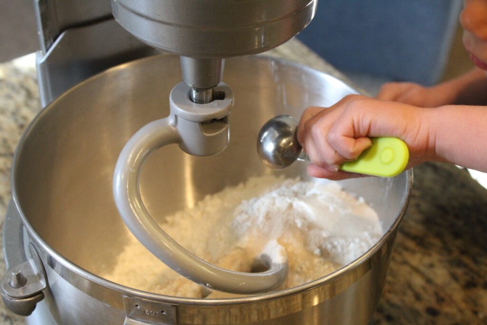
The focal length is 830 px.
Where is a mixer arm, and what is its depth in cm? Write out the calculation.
Pixel: (198, 142)
Edge pixels: (173, 89), (214, 288)
Apparent size = √((214 - 173)² + (288 - 89)²) = 203 px
Actual size ≈ 13.0 cm
Distance = focal length × actual size / apparent size = 830 × 13.0 / 203 = 53.2 cm
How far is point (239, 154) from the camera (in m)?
0.76
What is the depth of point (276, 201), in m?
0.69
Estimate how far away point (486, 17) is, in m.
0.61
